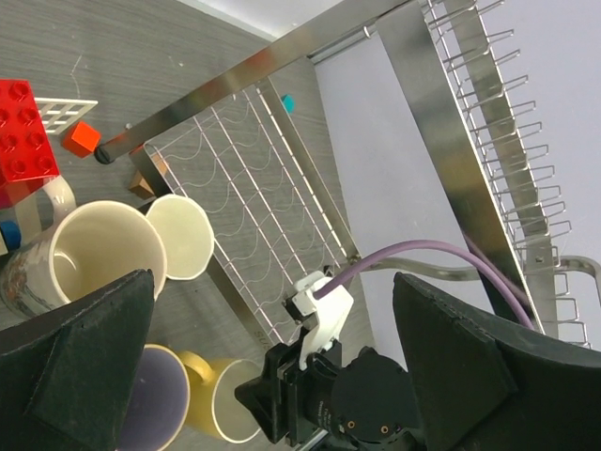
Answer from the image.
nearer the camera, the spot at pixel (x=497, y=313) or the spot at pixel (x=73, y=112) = the spot at pixel (x=73, y=112)
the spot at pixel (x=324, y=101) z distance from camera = 953 mm
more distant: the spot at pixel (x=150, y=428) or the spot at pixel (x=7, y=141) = the spot at pixel (x=150, y=428)
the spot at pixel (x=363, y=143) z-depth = 904 mm
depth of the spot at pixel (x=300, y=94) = 839 mm
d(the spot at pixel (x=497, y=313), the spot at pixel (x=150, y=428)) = 315 mm
